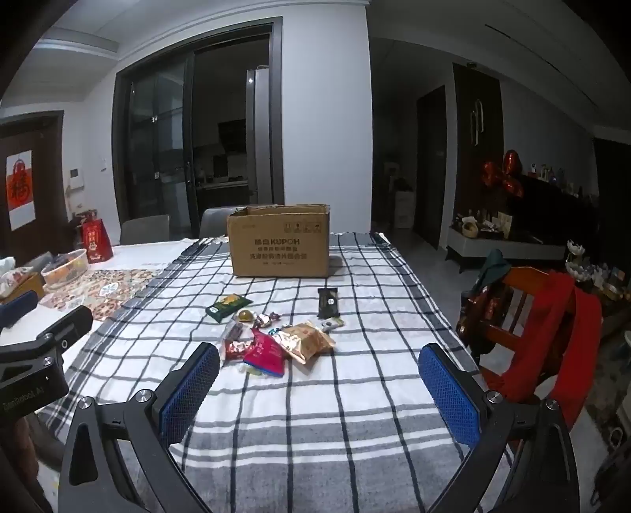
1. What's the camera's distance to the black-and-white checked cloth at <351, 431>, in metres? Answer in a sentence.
From where the picture was taken, the black-and-white checked cloth at <351, 431> is about 0.227 m away.
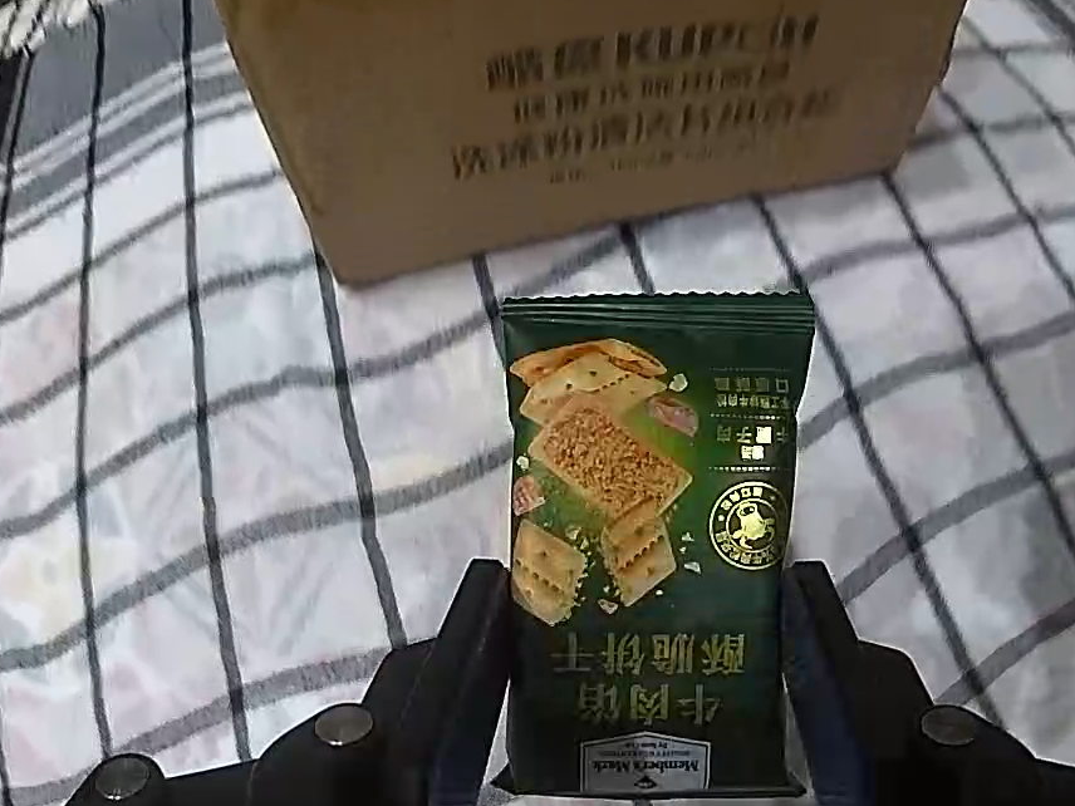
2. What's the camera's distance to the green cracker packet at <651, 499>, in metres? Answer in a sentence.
From where the picture was taken, the green cracker packet at <651, 499> is about 0.117 m away.
